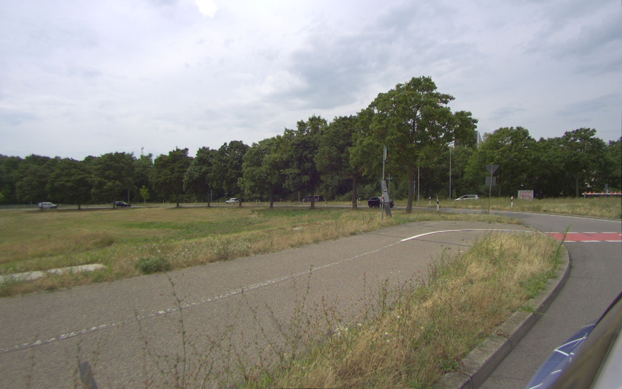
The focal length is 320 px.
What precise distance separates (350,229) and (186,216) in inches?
2004

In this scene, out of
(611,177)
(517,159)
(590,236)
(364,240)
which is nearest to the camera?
(364,240)

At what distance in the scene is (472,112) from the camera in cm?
2411

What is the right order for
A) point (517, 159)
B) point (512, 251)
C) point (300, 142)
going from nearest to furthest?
point (512, 251) < point (300, 142) < point (517, 159)

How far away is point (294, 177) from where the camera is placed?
4232 centimetres

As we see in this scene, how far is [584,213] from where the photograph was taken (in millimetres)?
22163

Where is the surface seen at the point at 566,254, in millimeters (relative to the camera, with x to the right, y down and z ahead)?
(5817, 1371, 7200)

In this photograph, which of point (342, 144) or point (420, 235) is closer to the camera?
point (420, 235)

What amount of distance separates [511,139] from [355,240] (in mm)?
56462

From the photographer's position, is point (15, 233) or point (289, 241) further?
point (15, 233)

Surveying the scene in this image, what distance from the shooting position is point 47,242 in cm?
3998

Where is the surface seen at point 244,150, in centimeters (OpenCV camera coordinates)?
(-1285, -800, 6592)

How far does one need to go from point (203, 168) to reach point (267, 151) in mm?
22691

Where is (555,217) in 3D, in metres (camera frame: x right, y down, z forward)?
(16.27, 1.67, 21.01)

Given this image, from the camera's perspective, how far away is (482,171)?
201ft

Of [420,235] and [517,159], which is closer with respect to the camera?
[420,235]

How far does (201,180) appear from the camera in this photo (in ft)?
238

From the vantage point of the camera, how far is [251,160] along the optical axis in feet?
177

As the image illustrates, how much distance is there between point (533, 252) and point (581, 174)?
60.5m

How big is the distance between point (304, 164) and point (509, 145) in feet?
116

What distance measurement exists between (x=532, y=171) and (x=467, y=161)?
11.8 meters

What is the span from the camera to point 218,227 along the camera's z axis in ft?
117

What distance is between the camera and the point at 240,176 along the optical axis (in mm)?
57165
